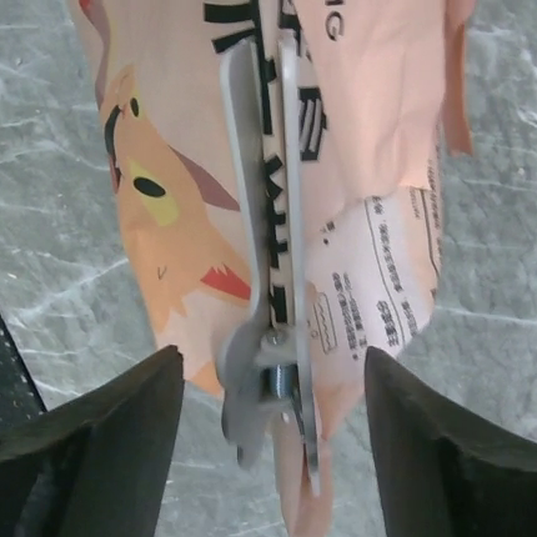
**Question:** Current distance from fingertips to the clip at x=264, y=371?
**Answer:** From the end effector fingertips to the clip at x=264, y=371 it is 0.005 metres.

